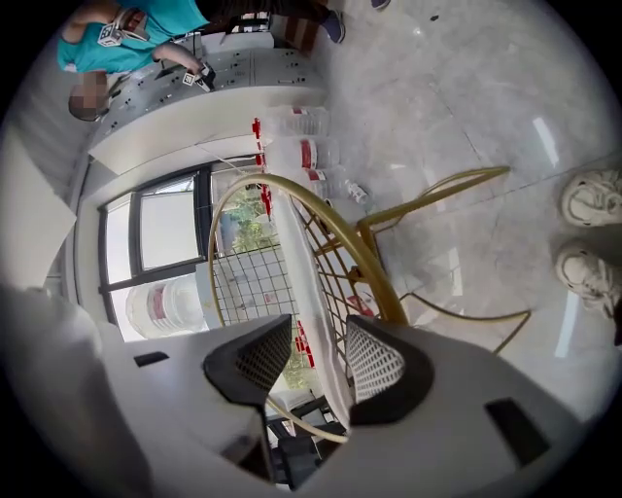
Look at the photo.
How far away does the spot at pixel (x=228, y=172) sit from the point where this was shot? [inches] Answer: 50.2 in
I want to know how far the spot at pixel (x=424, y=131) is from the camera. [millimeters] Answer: 355 mm
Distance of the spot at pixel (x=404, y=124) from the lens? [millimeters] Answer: 406 mm
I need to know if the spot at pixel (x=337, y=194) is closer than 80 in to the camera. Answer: yes
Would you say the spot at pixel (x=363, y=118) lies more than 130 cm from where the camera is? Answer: no
